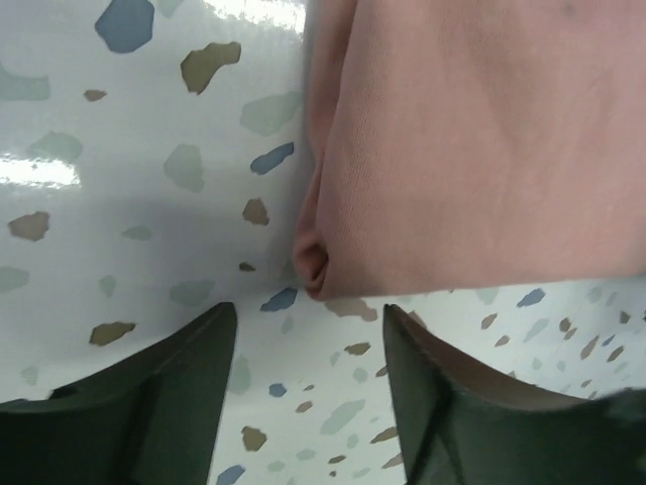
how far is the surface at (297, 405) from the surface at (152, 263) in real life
Around 10.1 centimeters.
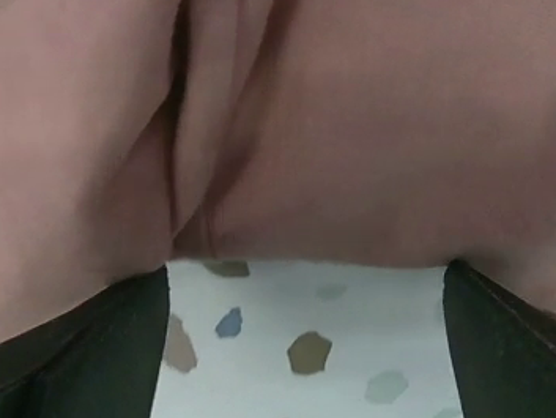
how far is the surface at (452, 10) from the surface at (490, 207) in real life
Around 4.4 centimeters.
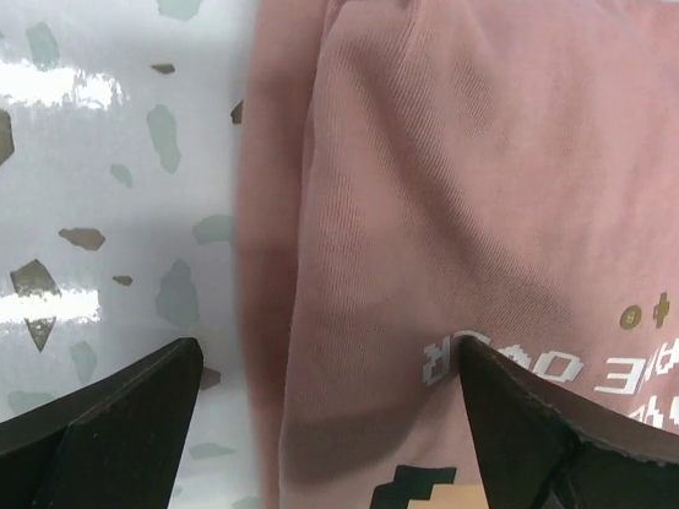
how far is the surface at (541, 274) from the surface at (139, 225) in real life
Around 11.0 centimeters.
